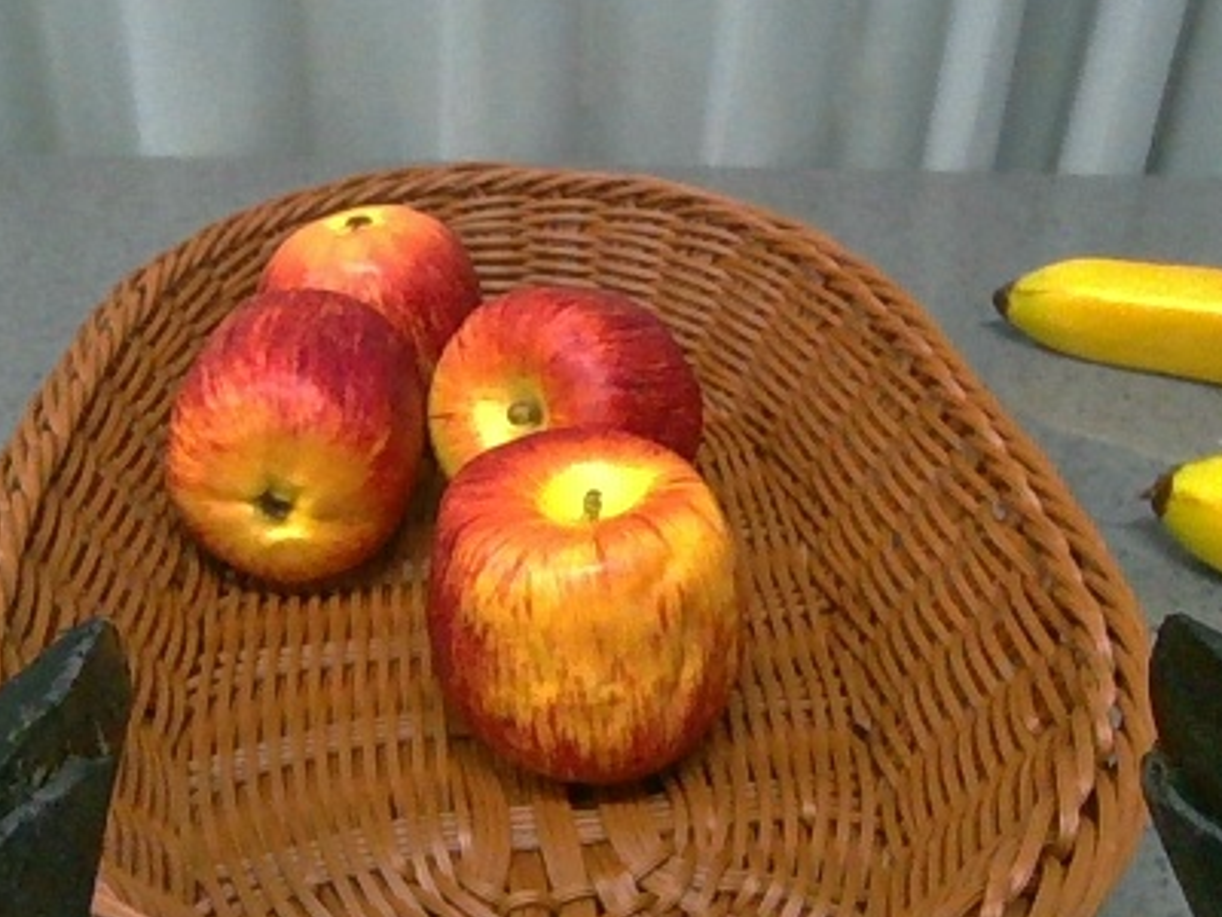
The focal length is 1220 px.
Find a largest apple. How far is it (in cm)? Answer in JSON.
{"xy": [578, 603], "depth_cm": 23.8}
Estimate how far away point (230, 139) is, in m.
0.654
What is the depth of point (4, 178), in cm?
61.2
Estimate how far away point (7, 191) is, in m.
0.600
